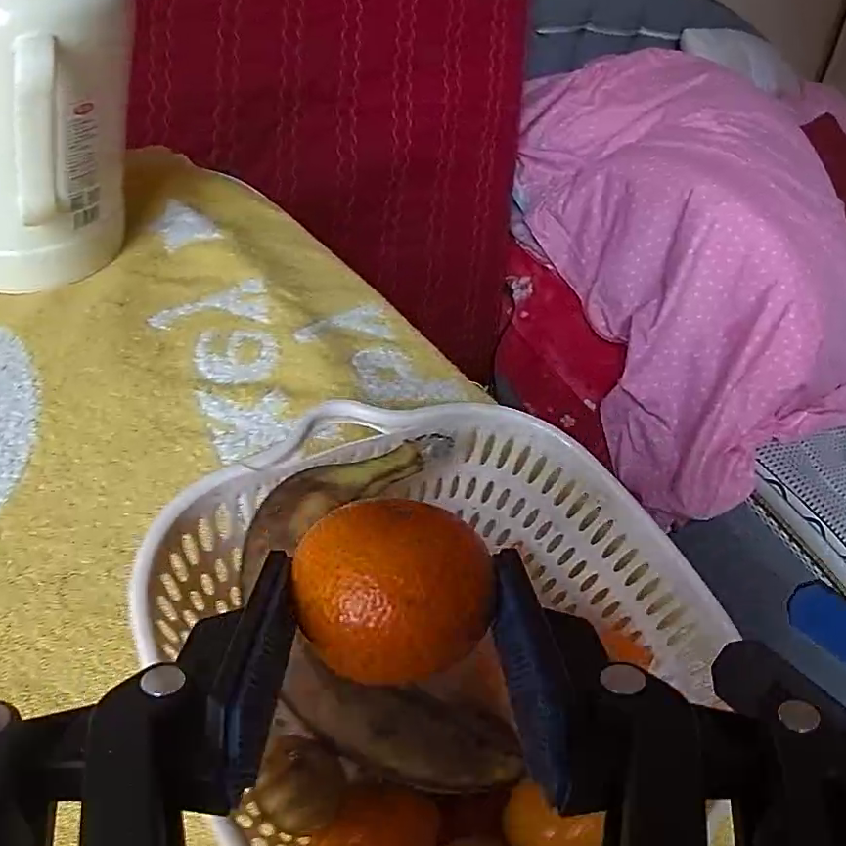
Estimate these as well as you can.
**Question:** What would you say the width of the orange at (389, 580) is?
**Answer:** 36 millimeters.

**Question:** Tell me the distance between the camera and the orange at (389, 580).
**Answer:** 99 millimeters.

